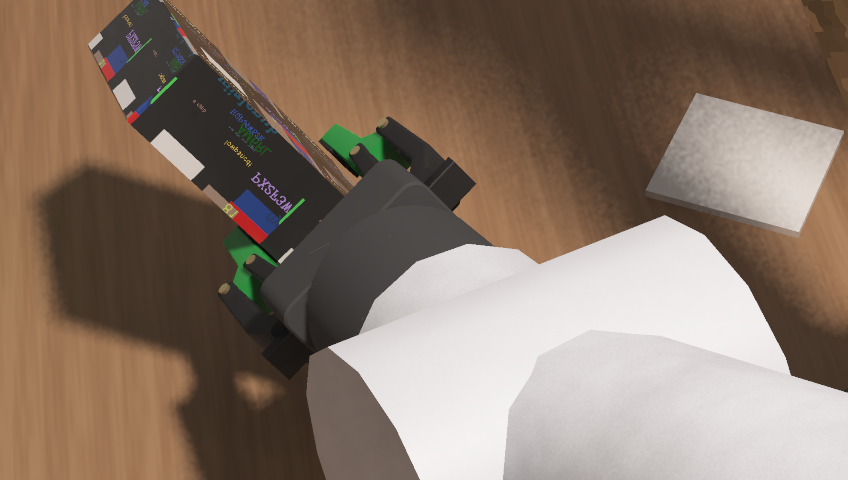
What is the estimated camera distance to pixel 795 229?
1039 millimetres

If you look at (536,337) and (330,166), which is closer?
(536,337)

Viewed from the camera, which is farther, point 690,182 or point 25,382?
point 690,182

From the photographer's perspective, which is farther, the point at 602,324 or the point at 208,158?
the point at 208,158

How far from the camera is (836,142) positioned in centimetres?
107.9

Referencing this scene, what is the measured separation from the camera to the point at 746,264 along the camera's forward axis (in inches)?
40.51

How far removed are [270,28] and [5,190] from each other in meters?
0.165

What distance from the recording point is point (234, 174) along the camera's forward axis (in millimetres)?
879

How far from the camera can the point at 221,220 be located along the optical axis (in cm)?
105.7

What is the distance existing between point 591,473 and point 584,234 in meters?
0.454

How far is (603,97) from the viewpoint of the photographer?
1111 mm

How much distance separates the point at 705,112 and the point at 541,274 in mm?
427

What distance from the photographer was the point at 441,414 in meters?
0.641

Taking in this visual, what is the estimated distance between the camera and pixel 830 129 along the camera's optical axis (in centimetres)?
108.5

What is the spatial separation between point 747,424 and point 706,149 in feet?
1.741

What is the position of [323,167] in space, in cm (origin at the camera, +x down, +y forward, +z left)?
(-2.9, 92.3, 4.0)

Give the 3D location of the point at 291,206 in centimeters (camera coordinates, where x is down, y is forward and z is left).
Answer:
(-1.3, 89.1, 5.1)

